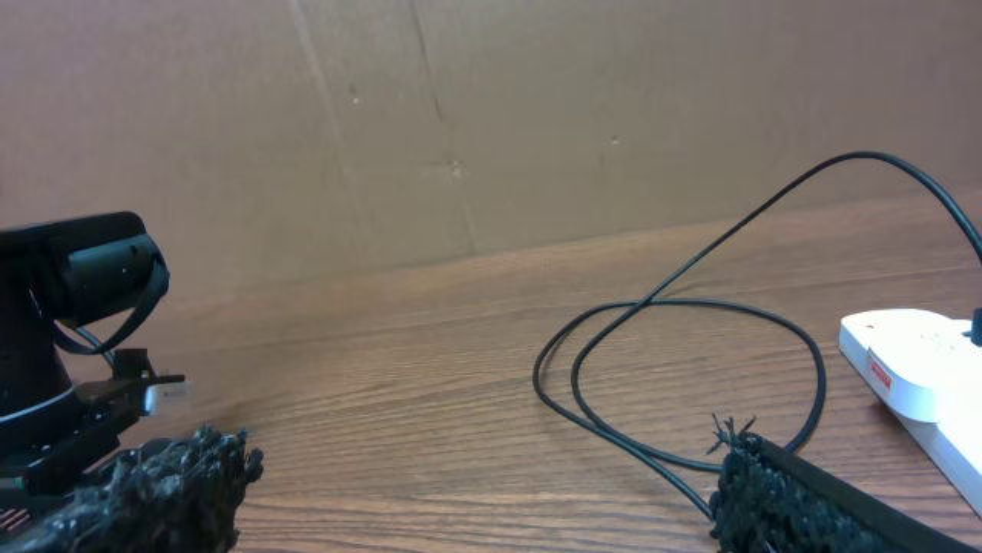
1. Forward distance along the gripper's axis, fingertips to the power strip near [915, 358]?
Approximately 14.9 centimetres
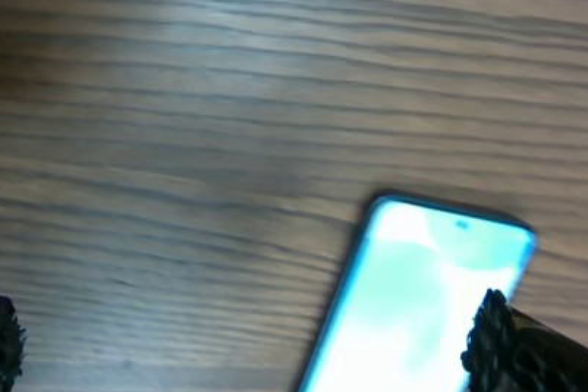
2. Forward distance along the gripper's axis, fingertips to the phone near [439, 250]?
Approximately 7.3 centimetres
